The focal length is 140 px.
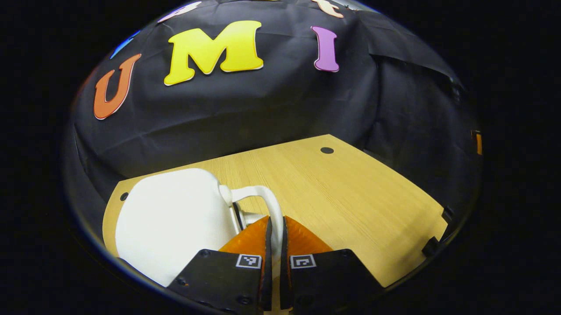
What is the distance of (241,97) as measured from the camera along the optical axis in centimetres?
38.3

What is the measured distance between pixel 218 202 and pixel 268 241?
0.264 ft

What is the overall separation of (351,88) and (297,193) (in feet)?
1.97

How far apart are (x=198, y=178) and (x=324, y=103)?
1.790 ft

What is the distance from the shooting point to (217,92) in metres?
0.34

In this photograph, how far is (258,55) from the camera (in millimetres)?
325

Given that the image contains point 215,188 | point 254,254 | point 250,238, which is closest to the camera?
point 254,254

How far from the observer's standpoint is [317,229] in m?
0.23

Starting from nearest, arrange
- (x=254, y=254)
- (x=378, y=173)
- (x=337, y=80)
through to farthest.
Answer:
(x=254, y=254)
(x=378, y=173)
(x=337, y=80)

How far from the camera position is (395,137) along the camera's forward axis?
0.60 meters

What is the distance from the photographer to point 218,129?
407 mm

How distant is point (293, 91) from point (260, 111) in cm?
14.8

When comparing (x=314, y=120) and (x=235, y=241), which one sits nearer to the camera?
(x=235, y=241)

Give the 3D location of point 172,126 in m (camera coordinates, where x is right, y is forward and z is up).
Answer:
(-0.335, 0.330, 0.115)

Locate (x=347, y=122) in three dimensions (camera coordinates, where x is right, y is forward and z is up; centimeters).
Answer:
(34.6, 62.8, 21.3)

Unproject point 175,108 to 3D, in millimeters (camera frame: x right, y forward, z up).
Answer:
(-316, 307, 173)

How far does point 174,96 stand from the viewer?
0.29 meters

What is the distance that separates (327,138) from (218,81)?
1.716ft

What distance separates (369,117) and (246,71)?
74.1 cm

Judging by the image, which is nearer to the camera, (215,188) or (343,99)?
(215,188)

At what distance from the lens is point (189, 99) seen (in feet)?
1.04

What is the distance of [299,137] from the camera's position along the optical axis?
1.848 ft

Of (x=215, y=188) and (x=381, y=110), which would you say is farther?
(x=381, y=110)
